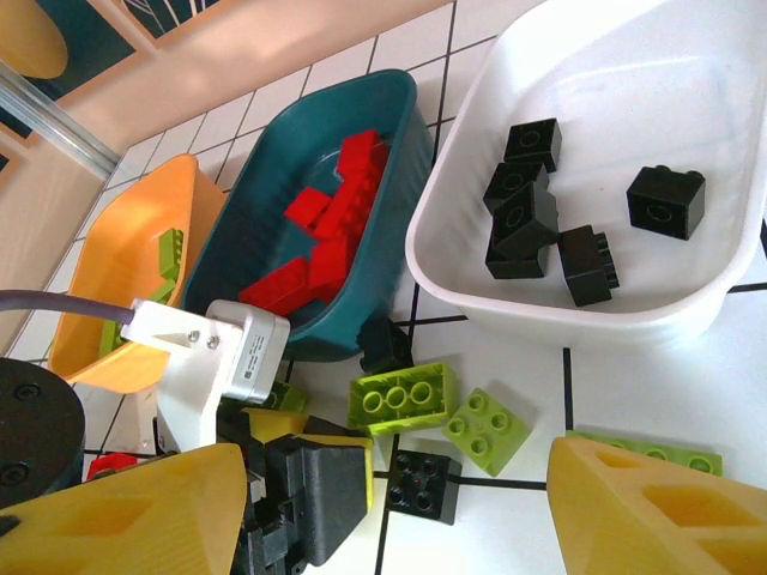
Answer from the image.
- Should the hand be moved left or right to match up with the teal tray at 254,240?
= left
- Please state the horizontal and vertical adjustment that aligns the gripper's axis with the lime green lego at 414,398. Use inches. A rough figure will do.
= right: 1 / down: 4
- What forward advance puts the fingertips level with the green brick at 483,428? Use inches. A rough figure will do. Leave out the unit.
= 5
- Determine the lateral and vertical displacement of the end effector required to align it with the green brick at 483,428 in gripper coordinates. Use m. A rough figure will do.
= right: 0.05 / down: 0.10
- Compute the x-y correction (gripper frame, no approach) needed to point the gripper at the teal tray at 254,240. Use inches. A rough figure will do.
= left: 5 / down: 3
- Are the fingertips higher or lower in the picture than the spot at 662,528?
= higher
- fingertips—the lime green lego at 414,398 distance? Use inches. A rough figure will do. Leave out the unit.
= 7
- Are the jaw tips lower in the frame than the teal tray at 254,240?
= yes
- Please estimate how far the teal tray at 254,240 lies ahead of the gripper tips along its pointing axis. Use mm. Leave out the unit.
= 323
